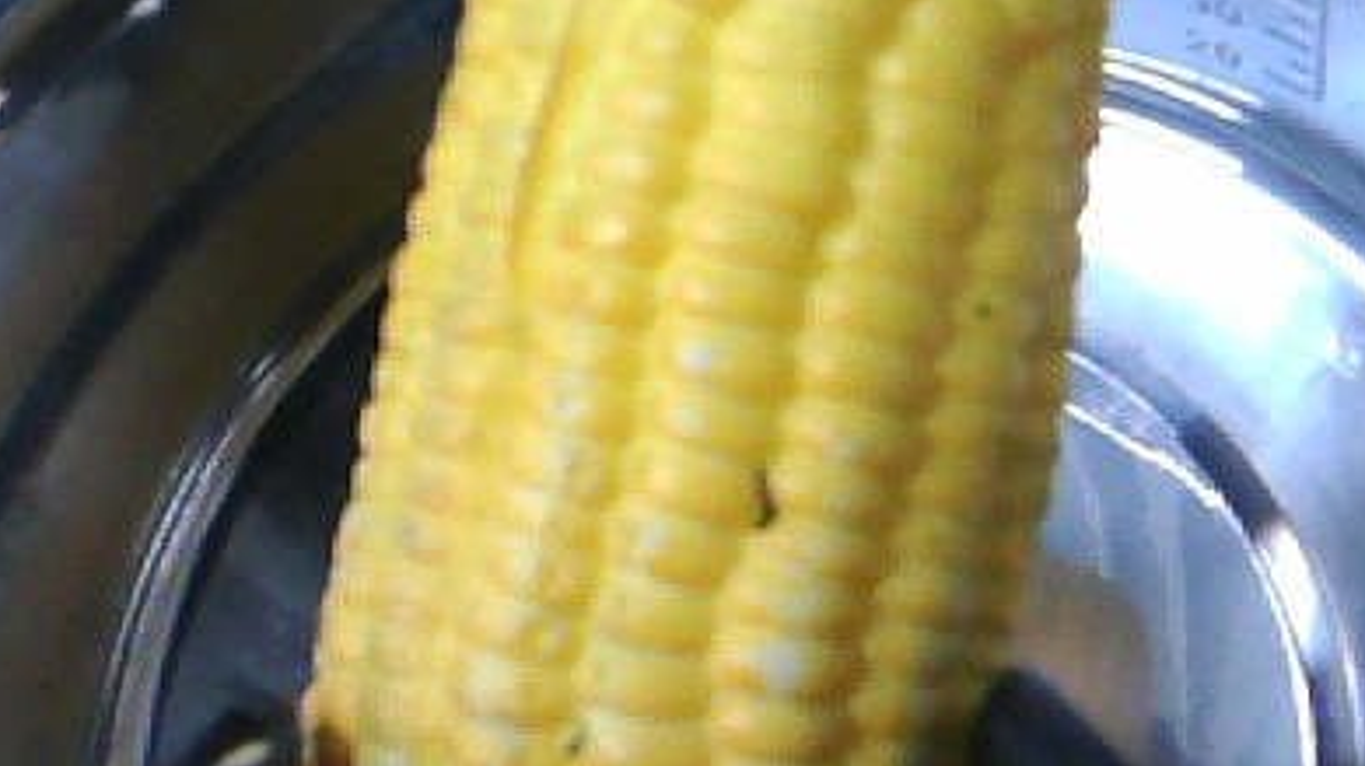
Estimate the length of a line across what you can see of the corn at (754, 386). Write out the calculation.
Physical size ≈ 4.5 cm
Endpoints: (385, 342), (1056, 423)
Apparent size = √((1056 - 385)² + (423 - 342)²) = 676 px
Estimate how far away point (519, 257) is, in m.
0.11
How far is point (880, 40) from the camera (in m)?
0.10
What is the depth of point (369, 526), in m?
0.11
